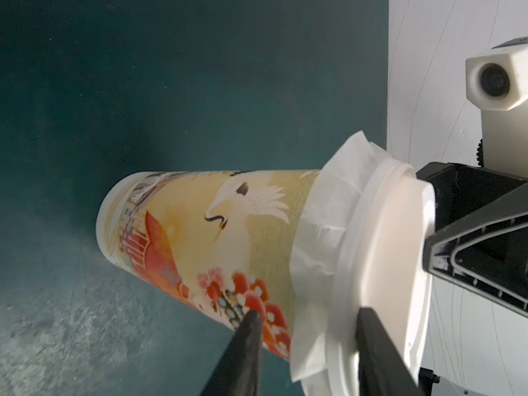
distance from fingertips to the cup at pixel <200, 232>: 0.064 metres
